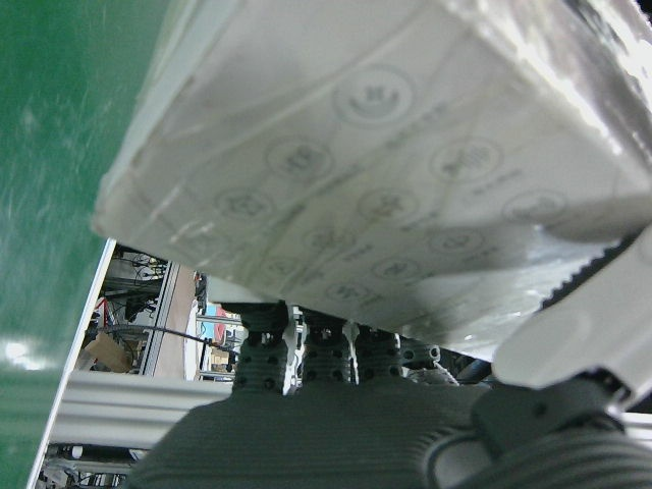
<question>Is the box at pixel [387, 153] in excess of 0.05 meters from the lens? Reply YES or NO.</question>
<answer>YES</answer>
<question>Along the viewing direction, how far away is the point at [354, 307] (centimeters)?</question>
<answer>~10.6 centimeters</answer>
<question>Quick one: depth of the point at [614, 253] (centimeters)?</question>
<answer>~8.5 centimeters</answer>
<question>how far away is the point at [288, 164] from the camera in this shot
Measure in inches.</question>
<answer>~2.9 inches</answer>
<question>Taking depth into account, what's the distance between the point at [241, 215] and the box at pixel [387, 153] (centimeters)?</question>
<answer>~2.7 centimeters</answer>
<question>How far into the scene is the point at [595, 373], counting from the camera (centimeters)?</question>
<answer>~6.7 centimeters</answer>
